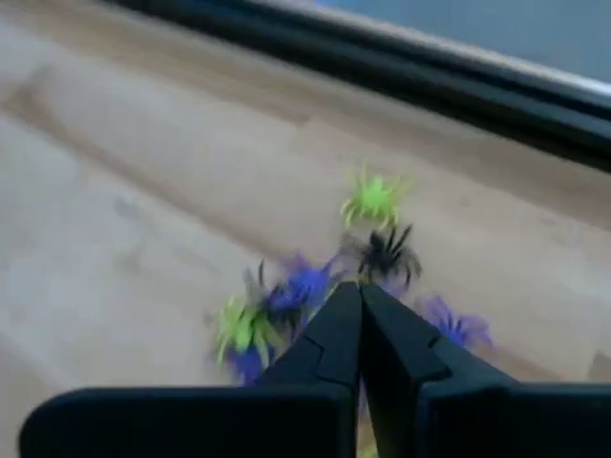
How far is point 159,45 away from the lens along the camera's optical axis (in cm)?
24.8

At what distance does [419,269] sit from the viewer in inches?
6.37

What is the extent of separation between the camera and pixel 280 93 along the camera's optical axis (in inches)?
8.40

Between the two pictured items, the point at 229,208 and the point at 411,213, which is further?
the point at 229,208

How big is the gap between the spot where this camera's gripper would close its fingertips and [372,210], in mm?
73

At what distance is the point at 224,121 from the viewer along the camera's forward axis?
0.214 metres

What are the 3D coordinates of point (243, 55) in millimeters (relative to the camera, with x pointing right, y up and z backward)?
(-34, 96, -229)

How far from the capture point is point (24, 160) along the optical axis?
0.232 metres

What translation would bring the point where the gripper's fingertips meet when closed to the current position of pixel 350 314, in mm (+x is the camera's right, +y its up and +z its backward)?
(-6, 1, 25)

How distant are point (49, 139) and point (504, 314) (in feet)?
0.812

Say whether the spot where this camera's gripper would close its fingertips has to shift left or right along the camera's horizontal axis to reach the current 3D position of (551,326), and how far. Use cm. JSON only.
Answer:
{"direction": "right", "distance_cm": 7.3}

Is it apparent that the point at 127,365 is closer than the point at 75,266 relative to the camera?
Yes

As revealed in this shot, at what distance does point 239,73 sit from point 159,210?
3.41 inches

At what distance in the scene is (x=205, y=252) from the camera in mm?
186

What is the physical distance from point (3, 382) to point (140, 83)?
6.43 inches

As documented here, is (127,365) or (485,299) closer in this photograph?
(485,299)

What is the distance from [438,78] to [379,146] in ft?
0.131

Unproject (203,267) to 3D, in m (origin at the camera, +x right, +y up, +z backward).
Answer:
(-0.045, -0.017, -0.183)

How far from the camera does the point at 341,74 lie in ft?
0.681

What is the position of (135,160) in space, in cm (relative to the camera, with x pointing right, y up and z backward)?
(-8.7, 3.5, -21.6)

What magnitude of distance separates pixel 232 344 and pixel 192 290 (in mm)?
30

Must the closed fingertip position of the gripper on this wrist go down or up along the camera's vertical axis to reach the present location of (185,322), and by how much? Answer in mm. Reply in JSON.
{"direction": "down", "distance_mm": 21}

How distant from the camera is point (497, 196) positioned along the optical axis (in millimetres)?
167

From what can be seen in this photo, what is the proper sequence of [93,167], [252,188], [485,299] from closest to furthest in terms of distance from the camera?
[485,299], [252,188], [93,167]

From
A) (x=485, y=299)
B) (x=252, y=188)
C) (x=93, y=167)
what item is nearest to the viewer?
(x=485, y=299)

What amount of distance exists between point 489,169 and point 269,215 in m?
0.098

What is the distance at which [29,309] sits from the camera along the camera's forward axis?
19.3cm
